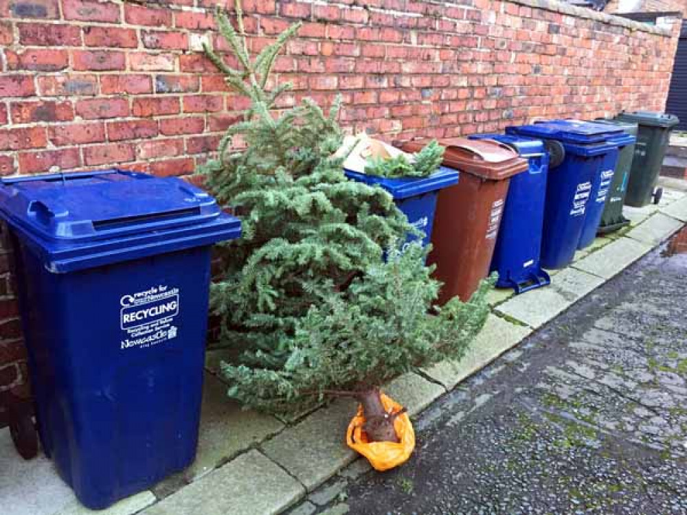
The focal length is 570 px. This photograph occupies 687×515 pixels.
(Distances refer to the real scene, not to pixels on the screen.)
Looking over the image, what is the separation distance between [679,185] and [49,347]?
8.99m

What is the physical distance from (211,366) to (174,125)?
1.32 m

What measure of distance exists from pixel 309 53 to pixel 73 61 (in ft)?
4.76

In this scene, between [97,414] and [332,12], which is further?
[332,12]

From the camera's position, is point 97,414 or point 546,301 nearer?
point 97,414

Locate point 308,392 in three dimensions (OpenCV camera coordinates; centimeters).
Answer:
(-15, 56, 235)

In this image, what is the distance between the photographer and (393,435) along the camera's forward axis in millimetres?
2611

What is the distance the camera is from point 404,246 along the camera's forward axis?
3023mm

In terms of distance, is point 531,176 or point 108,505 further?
point 531,176

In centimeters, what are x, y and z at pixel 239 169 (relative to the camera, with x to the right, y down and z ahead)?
(-51, -43, 277)

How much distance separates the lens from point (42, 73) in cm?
241

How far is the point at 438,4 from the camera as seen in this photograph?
436 cm

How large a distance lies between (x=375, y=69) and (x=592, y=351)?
241 centimetres

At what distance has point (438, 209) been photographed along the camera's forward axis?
3822 mm

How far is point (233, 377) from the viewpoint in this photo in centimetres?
232

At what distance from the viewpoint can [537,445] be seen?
9.27 feet

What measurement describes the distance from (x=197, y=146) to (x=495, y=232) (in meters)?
2.13

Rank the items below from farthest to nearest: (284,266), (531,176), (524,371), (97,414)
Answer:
(531,176) → (524,371) → (284,266) → (97,414)

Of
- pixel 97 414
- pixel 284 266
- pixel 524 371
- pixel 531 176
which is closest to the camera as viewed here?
pixel 97 414

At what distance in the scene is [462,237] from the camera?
3.78 m

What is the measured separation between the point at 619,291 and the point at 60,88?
14.3 ft

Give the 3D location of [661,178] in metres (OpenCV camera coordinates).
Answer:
(5.00, -1.24, 8.93)

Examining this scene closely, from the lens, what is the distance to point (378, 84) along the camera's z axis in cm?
404
